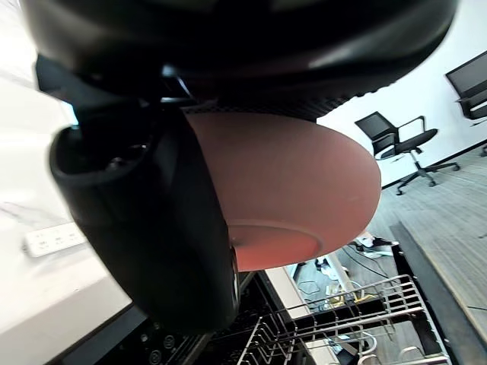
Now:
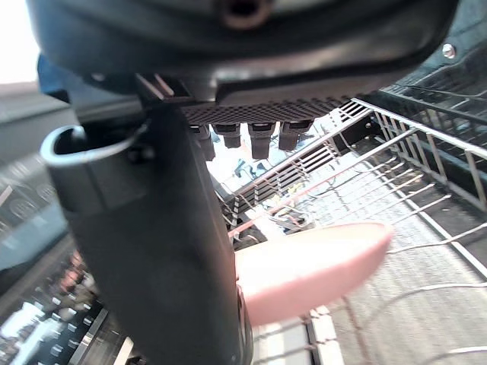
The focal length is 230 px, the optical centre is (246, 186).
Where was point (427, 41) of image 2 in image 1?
on the gripper
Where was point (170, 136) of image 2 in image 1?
on the gripper
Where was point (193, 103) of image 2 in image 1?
on the gripper
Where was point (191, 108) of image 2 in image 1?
on the gripper
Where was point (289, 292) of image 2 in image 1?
out of view
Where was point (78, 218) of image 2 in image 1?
on the gripper
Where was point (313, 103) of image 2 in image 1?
on the gripper
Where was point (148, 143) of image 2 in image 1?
on the gripper
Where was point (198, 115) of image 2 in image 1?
on the gripper
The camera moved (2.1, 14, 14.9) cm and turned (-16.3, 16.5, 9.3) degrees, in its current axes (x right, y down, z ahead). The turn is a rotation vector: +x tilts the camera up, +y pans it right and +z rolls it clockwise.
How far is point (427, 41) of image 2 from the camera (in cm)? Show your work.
In image 1: it moves with the camera, so can't triangulate
Depth ≈ 4.4 cm
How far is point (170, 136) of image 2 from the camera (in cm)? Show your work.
In image 1: it moves with the camera, so can't triangulate
Depth ≈ 5.3 cm
